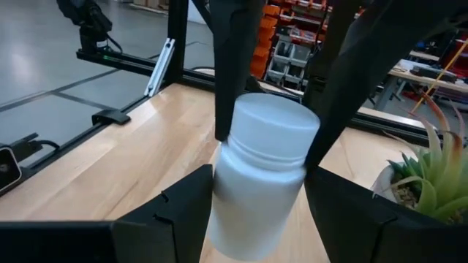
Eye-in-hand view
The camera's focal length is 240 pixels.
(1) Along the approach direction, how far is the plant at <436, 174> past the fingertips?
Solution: Something like 3.5cm.
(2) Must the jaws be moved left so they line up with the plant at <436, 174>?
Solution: no
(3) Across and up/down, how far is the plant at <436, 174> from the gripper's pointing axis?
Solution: Go 11.7cm right and 2.1cm down.
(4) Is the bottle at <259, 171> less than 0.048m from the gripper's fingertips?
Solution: yes
